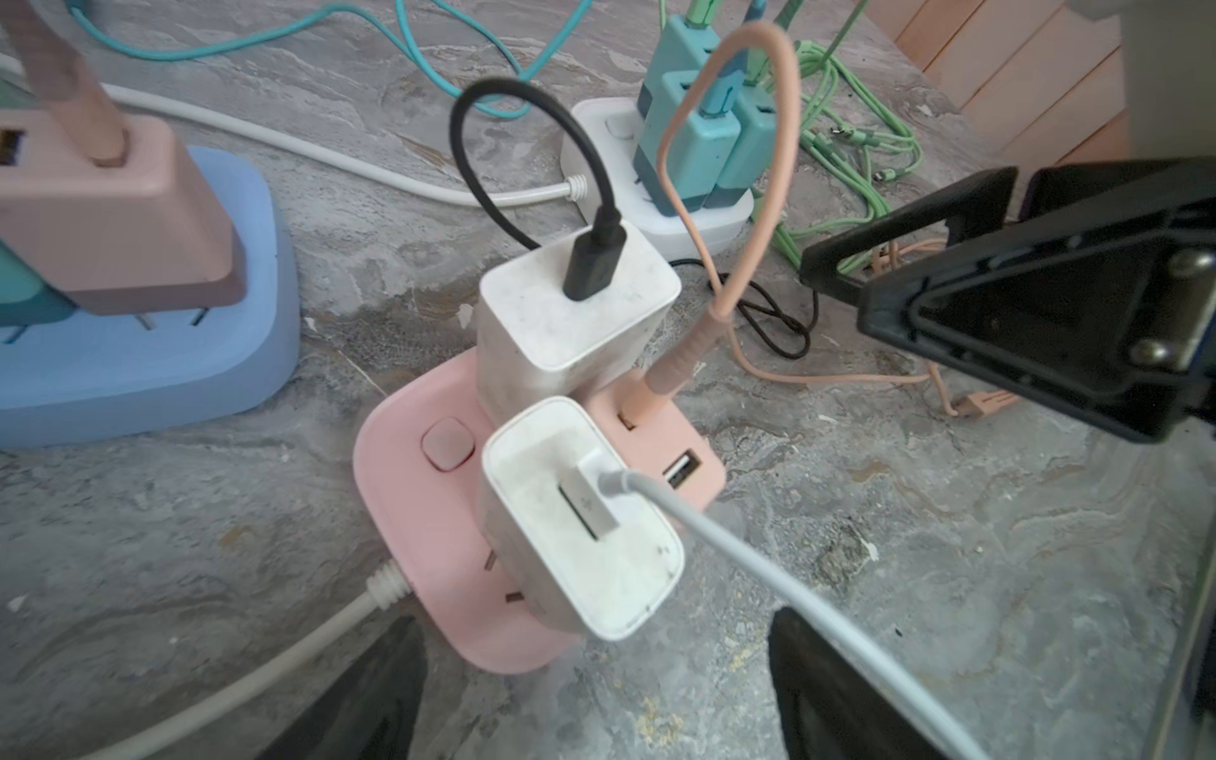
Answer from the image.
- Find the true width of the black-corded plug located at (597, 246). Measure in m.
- The black-corded plug located at (597, 246): about 0.012 m.
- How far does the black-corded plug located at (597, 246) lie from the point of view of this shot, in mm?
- It's about 101 mm away.
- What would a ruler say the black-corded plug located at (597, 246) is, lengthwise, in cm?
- My estimate is 2.3 cm.
